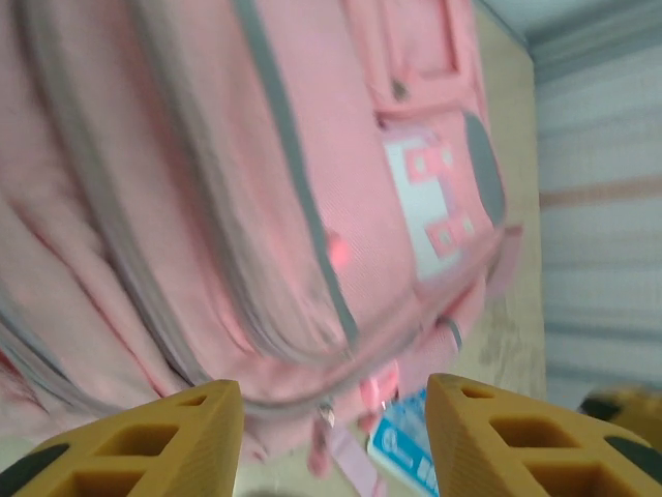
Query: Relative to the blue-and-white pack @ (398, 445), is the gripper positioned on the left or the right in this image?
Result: left
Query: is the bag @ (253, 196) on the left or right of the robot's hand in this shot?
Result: left
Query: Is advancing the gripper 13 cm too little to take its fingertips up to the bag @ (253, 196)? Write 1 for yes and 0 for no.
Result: 0
